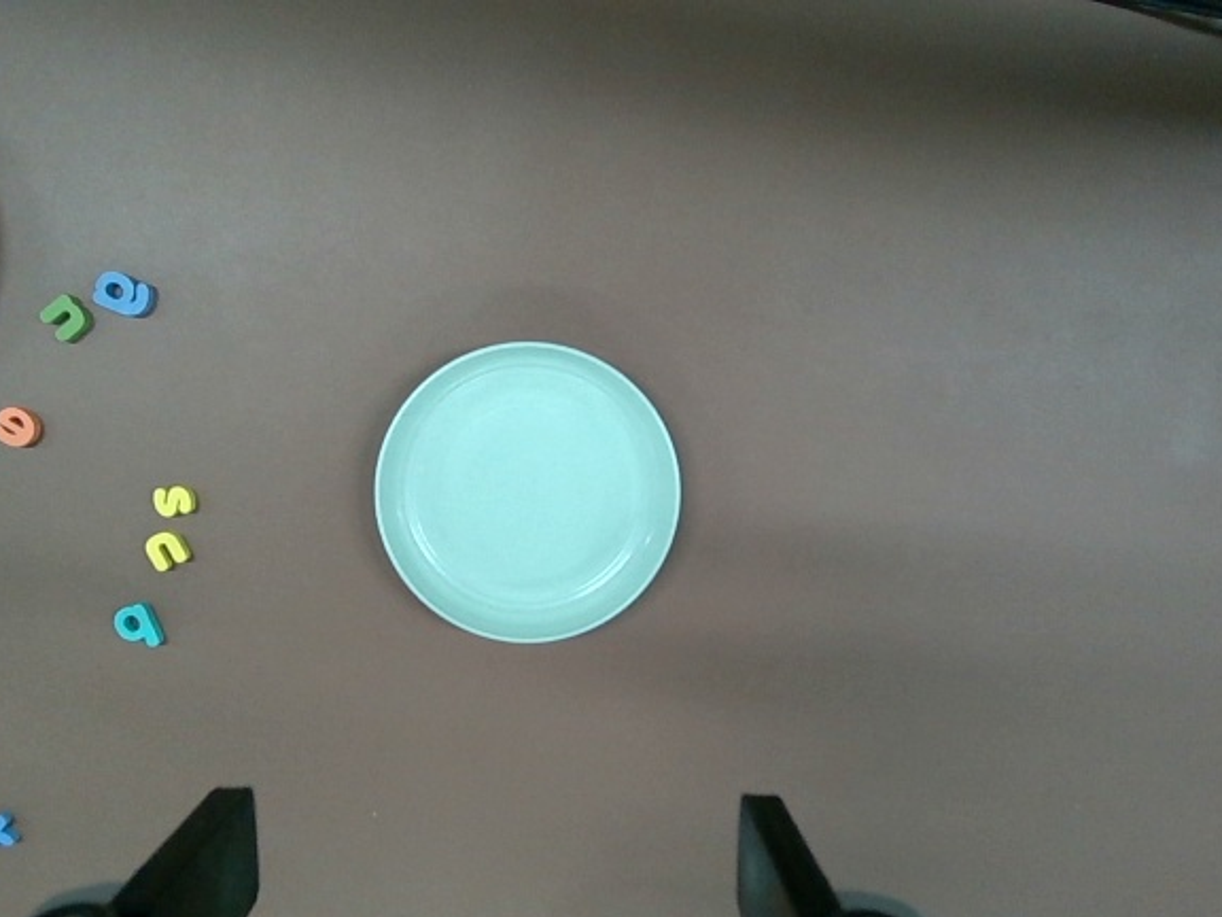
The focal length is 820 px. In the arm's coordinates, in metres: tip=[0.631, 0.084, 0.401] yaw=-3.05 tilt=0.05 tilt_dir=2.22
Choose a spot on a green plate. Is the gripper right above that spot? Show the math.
Green plate: pixel (527, 478)
Spot straight below the gripper: (523, 510)
Error right in the image: about 0.003 m
Error up in the image: about 0.022 m
Image right, in the arm's axes = (cos(yaw), sin(yaw)) = (cos(-3.05), sin(-3.05)) = (-0.996, -0.091)
Image up, in the arm's axes = (-sin(yaw), cos(yaw)) = (0.091, -0.996)
Move = error right * image right + error up * image up = 0.003 * (-0.996, -0.091) + 0.022 * (0.091, -0.996) = (-0.001, -0.022) m
Goal = tip + move = (0.631, 0.084) + (-0.001, -0.022) = (0.630, 0.062) m
Length of the move = sqrt((-0.001)^2 + (-0.022)^2) = 0.022 m
Lined up (within 0.02 m)? 0.022 >= 0.02, so no
